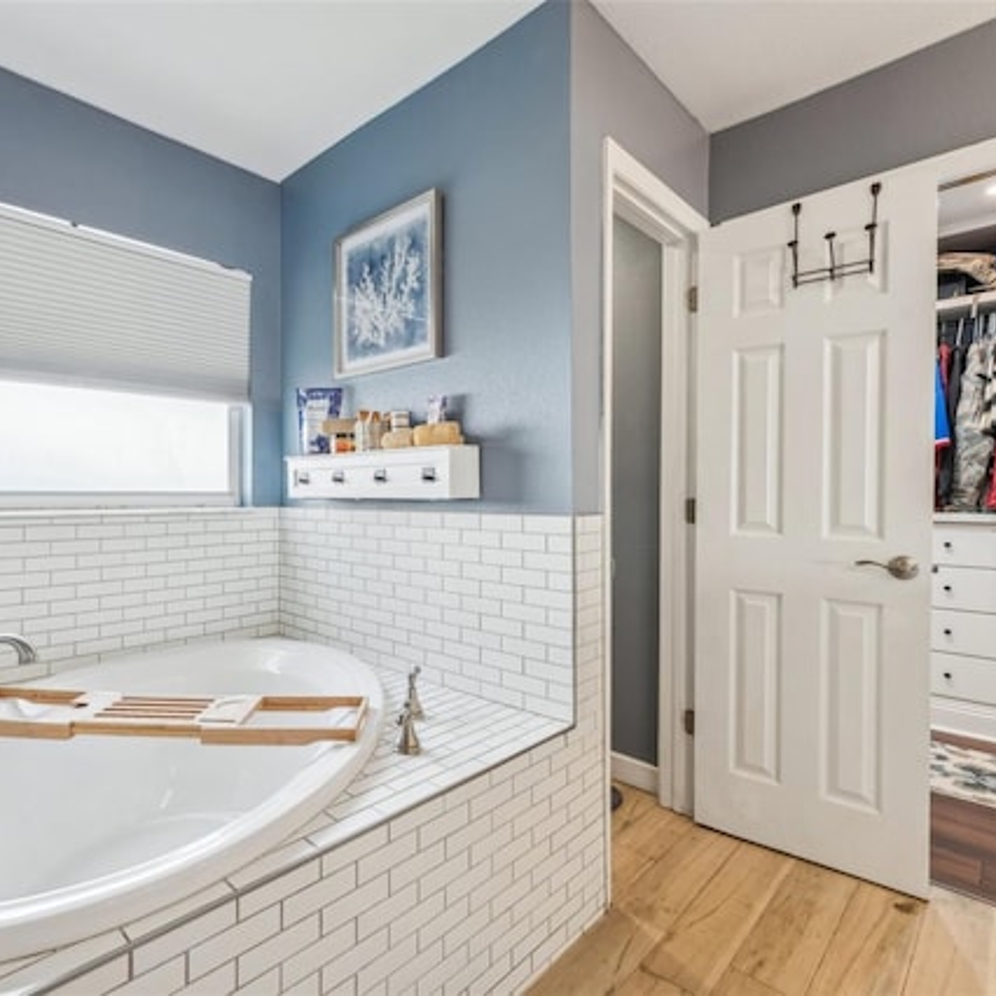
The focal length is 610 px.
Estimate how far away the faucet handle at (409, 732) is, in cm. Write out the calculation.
Edge pixels: (406, 703), (414, 756)
Real size ~ 12.9 cm
Size in the image = sqrt((414 - 406)**2 + (756 - 703)**2) = 54 px
Distance from the camera = focal length * real size / size in the image = 610 * 12.9 / 54 = 145.7 cm
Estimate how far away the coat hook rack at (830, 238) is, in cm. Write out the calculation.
Edge pixels: (871, 182), (871, 275)
Real size ~ 28.2 cm
Size in the image = 275 - 182 = 93 px
Distance from the camera = focal length * real size / size in the image = 610 * 28.2 / 93 = 185.0 cm
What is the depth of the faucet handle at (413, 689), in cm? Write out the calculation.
Edge pixels: (413, 664), (420, 721)
Real size ~ 14.5 cm
Size in the image = sqrt((420 - 413)**2 + (721 - 664)**2) = 57 px
Distance from the camera = focal length * real size / size in the image = 610 * 14.5 / 57 = 155.2 cm
